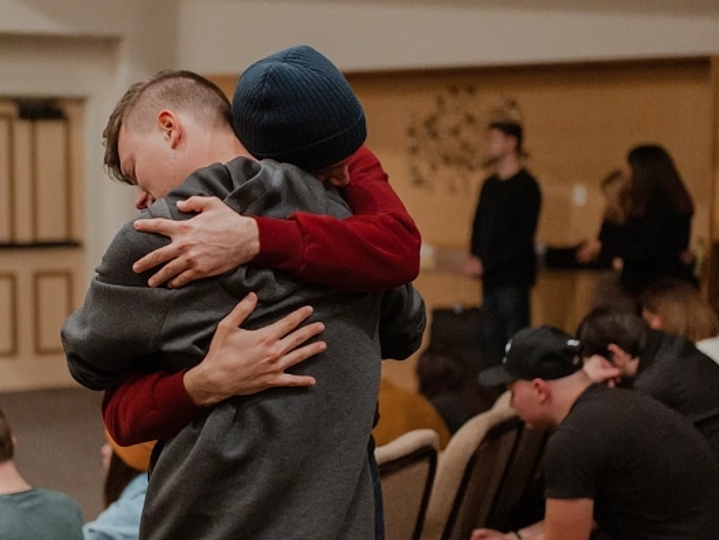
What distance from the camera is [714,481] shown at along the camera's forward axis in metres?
2.45

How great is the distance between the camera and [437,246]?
6.89 m

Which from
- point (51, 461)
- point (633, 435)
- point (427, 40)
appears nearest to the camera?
point (633, 435)

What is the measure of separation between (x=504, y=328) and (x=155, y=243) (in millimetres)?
4935

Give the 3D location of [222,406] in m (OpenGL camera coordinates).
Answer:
(-0.16, -0.16, -1.25)

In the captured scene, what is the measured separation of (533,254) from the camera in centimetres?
593

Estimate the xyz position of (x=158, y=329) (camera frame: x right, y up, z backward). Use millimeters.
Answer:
(-233, -69, -1241)

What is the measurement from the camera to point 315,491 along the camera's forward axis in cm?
127

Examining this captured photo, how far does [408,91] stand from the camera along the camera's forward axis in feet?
22.8

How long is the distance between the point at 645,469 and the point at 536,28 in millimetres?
4115

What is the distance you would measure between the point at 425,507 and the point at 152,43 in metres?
5.10

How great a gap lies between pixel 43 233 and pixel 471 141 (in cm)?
283

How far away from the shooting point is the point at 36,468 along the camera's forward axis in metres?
5.06

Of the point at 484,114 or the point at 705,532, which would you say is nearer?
the point at 705,532

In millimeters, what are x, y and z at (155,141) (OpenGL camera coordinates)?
(-258, 162, -1353)

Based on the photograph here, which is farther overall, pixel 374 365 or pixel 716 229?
pixel 716 229

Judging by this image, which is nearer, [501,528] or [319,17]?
[501,528]

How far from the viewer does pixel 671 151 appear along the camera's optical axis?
6.10 metres

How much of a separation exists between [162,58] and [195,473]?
6112mm

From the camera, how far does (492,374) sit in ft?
9.22

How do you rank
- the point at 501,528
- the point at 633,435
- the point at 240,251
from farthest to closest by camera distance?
the point at 501,528
the point at 633,435
the point at 240,251

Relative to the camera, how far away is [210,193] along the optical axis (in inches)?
50.1

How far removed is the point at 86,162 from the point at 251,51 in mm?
1313
